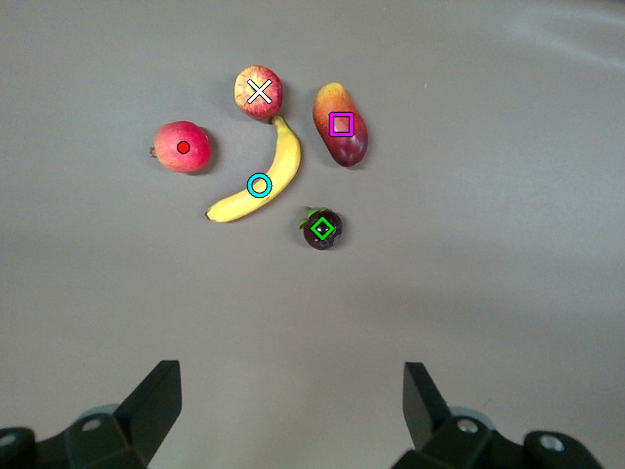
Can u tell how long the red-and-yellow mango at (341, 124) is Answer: It's about 119 millimeters long.
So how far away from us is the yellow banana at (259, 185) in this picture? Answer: About 566 millimeters.
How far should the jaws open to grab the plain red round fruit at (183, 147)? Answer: Looks like 82 millimeters.
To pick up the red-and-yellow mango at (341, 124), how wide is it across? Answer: Close to 64 millimeters.
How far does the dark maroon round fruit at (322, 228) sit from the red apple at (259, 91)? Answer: Best guess: 212 millimeters.
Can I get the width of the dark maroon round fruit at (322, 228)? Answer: Around 61 millimeters across.
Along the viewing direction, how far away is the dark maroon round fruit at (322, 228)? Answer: It's roughly 556 millimeters from the lens.
